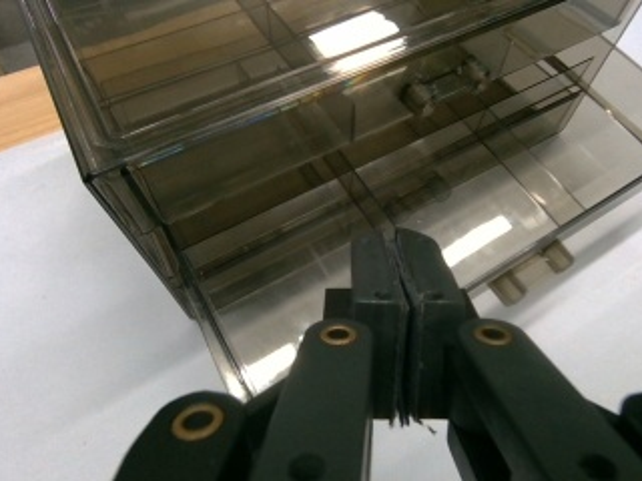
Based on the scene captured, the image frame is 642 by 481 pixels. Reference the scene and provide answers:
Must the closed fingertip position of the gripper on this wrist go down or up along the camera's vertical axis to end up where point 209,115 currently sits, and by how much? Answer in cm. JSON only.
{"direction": "up", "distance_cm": 4.2}

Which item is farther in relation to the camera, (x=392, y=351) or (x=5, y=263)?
(x=5, y=263)

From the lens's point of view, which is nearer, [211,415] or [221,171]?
[211,415]

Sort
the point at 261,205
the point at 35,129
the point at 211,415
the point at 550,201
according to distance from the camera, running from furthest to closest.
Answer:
1. the point at 35,129
2. the point at 550,201
3. the point at 261,205
4. the point at 211,415

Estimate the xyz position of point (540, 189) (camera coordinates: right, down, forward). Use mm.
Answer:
(123, -29, 237)

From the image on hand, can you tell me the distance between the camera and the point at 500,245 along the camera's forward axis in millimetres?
220

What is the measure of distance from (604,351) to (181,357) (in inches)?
7.50

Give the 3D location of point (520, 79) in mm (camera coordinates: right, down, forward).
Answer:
(95, -76, 200)

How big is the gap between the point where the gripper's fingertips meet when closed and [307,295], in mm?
99

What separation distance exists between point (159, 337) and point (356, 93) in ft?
0.449

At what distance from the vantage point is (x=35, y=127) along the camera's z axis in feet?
0.960

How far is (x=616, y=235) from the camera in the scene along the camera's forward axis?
0.222 metres

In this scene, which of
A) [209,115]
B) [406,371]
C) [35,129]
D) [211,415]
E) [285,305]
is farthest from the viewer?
[35,129]

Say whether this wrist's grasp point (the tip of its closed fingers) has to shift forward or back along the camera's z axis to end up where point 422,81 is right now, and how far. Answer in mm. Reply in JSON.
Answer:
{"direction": "forward", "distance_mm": 36}

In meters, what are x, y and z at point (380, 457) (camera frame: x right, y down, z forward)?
(0.024, 0.087, 0.172)

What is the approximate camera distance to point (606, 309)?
0.201m

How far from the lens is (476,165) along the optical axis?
236 mm

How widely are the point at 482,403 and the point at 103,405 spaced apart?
0.566 feet

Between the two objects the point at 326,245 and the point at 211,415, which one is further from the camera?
the point at 326,245

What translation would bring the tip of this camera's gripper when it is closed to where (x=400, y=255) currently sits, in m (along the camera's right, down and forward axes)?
(0.002, -0.004, -0.015)

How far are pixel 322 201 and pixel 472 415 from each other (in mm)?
131

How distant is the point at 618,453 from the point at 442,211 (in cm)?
19.0

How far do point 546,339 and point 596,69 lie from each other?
13.9 centimetres

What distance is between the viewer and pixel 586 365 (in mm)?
188

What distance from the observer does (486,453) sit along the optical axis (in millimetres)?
66

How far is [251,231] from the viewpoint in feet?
0.567

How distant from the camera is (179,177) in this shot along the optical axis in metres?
0.129
